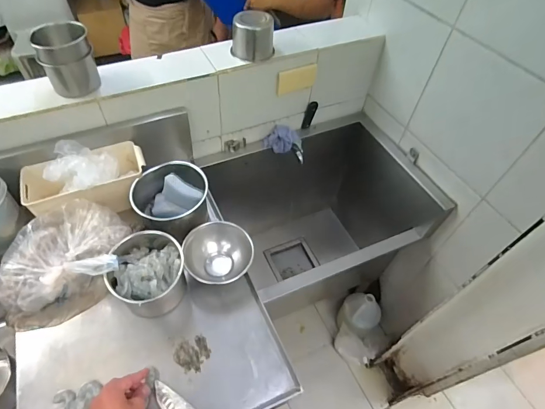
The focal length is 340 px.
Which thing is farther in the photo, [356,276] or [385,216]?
[356,276]

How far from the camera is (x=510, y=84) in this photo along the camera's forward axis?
74.6cm

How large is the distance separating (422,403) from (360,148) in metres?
1.050

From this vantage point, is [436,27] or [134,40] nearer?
[436,27]

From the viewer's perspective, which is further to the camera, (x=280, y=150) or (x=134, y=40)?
(x=134, y=40)

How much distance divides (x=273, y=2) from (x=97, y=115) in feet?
2.529

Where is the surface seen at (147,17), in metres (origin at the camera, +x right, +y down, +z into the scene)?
(-0.522, -0.777, 1.384)

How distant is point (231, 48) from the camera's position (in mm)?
911

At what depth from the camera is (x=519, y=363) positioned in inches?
60.51

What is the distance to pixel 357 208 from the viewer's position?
54.31 inches

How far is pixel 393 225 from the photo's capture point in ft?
4.196

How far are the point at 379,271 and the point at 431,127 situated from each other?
0.658 metres

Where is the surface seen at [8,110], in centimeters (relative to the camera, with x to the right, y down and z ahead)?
(-60.6, -21.5, 73.5)

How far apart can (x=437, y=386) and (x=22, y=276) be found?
1440 millimetres

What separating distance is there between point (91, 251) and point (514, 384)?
5.681 ft

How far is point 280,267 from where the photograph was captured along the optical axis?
56.14 inches

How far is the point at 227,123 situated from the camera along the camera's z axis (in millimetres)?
986

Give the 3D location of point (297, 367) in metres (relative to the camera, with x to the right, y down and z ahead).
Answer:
(0.103, 0.696, 1.481)

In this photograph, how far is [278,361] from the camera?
67.3 cm

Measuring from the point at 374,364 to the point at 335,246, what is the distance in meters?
0.499

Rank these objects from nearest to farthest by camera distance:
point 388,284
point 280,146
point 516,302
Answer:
point 516,302
point 280,146
point 388,284

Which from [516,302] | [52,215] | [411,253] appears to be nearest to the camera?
[52,215]

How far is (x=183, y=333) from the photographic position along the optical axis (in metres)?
0.711
